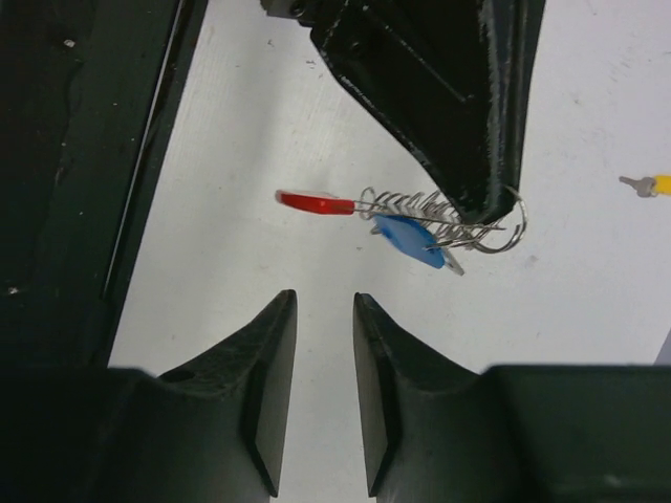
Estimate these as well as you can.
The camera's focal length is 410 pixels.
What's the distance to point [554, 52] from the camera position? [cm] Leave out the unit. 46.4
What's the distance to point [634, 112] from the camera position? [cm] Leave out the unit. 49.8
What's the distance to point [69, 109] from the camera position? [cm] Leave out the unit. 38.4
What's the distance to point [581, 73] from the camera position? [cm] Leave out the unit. 47.5
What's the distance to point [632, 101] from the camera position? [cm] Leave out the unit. 49.5
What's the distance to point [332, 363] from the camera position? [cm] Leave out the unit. 49.0
